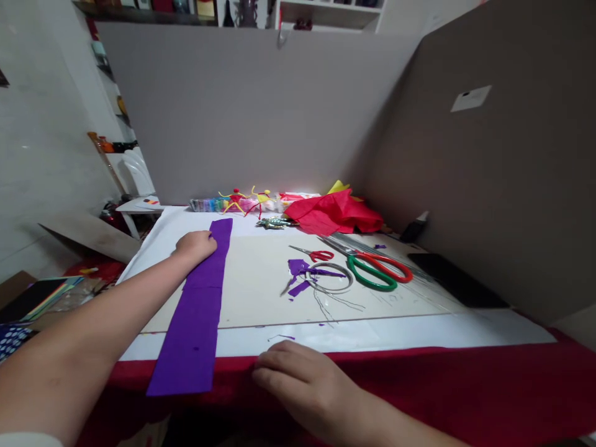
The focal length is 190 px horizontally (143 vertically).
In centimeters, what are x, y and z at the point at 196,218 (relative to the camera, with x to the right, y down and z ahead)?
(-33.2, -2.4, 59.0)

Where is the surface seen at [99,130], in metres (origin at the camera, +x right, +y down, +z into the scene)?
(-1.666, -1.054, 1.354)

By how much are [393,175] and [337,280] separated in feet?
1.802

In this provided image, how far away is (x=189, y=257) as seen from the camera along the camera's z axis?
33.8 cm

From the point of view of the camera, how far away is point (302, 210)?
62.7 cm

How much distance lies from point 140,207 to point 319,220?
143.5cm

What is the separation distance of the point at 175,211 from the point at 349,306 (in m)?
0.637

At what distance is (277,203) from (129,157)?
5.345ft

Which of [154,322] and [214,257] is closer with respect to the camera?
[154,322]

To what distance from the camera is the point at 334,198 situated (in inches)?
25.06

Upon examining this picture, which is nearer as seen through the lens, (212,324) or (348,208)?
(212,324)

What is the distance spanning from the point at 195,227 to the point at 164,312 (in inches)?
13.06

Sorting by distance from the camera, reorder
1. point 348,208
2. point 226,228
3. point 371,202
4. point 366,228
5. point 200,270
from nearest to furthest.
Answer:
point 200,270, point 226,228, point 366,228, point 348,208, point 371,202

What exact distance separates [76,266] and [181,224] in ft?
4.186

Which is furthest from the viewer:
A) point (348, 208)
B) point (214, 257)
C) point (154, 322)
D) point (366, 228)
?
point (348, 208)

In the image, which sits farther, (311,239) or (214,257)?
(311,239)

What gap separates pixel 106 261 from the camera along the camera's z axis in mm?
1191

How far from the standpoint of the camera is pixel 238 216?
63.7cm

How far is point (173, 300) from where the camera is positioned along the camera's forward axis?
0.943 feet

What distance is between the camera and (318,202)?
2.106 ft

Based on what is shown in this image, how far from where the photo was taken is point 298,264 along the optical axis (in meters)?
0.415

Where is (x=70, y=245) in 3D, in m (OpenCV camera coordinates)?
(-1.494, 0.195, 1.017)

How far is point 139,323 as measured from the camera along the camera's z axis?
222mm
